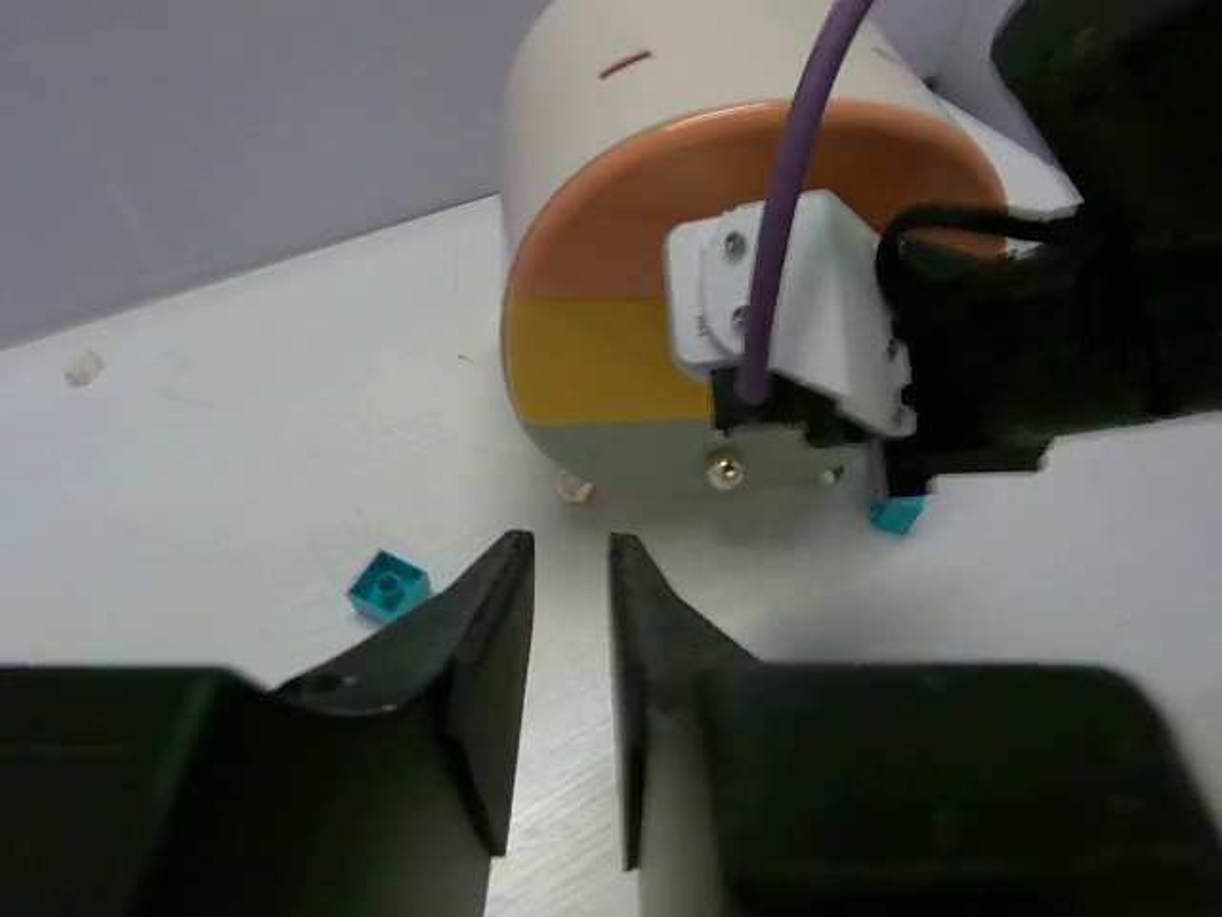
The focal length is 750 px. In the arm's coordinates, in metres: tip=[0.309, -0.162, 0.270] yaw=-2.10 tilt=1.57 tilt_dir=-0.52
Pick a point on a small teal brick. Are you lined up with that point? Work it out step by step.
Small teal brick: pixel (392, 587)
Going straight down, the gripper lands at: (560, 847)
Offset right in the image ≈ -0.097 m
Offset up in the image ≈ 0.125 m
Image right, in the arm's axes = (cos(yaw), sin(yaw)) = (cos(-2.10), sin(-2.10)) = (-0.505, -0.863)
Image up, in the arm's axes = (-sin(yaw), cos(yaw)) = (0.863, -0.505)
Move = offset right * image right + offset up * image up = -0.097 * (-0.505, -0.863) + 0.125 * (0.863, -0.505) = (0.157, 0.021) m
Goal = tip + move = (0.309, -0.162) + (0.157, 0.021) = (0.466, -0.141) m
Distance to move = sqrt(0.157^2 + 0.021^2) = 0.158 m
Lined up (within 0.02 m)? 0.158 >= 0.02, so no
